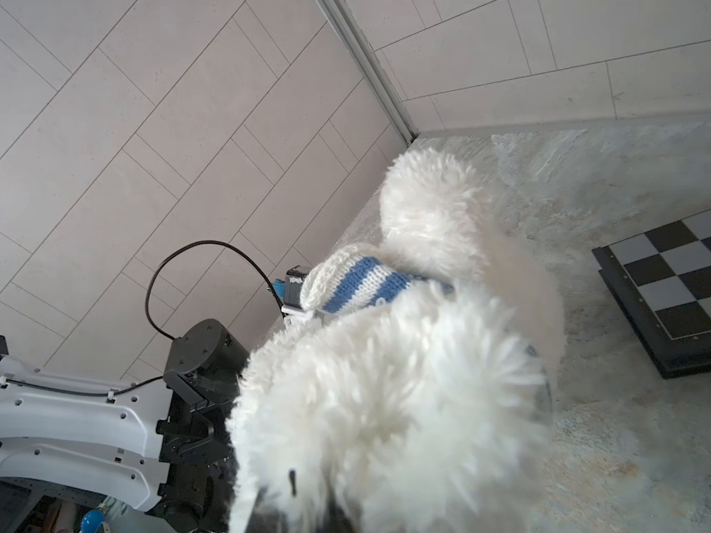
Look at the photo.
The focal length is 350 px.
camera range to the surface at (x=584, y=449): 36 cm
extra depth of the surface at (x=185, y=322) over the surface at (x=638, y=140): 18 cm
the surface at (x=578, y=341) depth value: 42 cm
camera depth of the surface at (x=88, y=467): 35 cm
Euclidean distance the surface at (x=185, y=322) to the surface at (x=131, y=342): 11 cm
